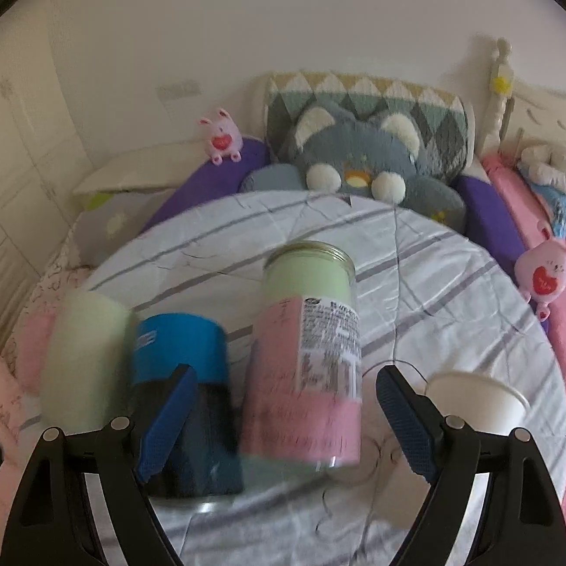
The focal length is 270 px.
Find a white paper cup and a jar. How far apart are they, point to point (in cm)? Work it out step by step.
White paper cup: at (490, 405), depth ≈ 9.6 cm
Jar: at (301, 411), depth ≈ 11.2 cm
Offset in the image plane ≈ 9.4 cm
Depth offset = 11.2 − 9.6 = 1.6 cm
Straight-line distance = √(offset in the image plane² + depth offset²) = √(9.4² + 1.6²) = 9.5 cm
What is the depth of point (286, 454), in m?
0.102
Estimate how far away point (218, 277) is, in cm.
24.2
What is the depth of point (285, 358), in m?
0.127
